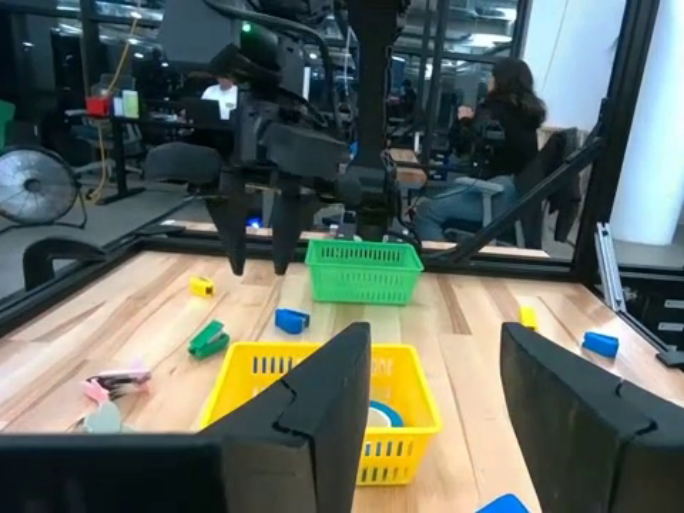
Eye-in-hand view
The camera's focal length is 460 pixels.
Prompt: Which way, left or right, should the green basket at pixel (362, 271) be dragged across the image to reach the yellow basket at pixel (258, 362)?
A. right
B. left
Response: B

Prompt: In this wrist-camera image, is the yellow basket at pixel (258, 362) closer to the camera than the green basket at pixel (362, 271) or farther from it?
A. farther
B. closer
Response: B

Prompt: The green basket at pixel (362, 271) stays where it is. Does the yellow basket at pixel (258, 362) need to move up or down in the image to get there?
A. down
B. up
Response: B

